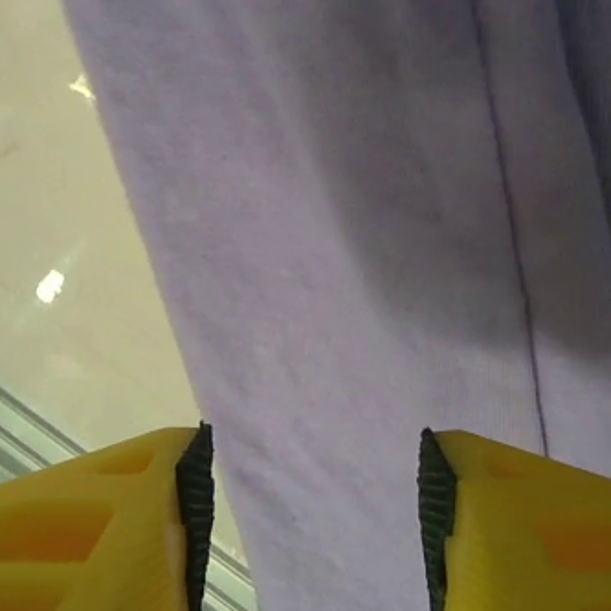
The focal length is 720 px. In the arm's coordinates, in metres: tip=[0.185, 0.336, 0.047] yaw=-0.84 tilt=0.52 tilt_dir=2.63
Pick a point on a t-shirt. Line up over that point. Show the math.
T-shirt: at (549, 39)
Going straight down, the gripper lands at: (418, 295)
Gap right in the image ≈ 0.012 m
Gap up in the image ≈ 0.048 m
Image right, in the arm's axes = (cos(yaw), sin(yaw)) = (cos(-0.84), sin(-0.84)) = (0.667, -0.745)
Image up, in the arm's axes = (-sin(yaw), cos(yaw)) = (0.745, 0.667)
Move = gap right · image right + gap up · image up = 0.012 · (0.667, -0.745) + 0.048 · (0.745, 0.667) = (0.044, 0.023) m
Target = tip + move = (0.185, 0.336) + (0.044, 0.023) = (0.229, 0.359) m
Distance to move = √(0.044² + 0.023²) = 0.050 m
Lined up before moving (within 0.02 m)? 0.050 ≥ 0.02, so no
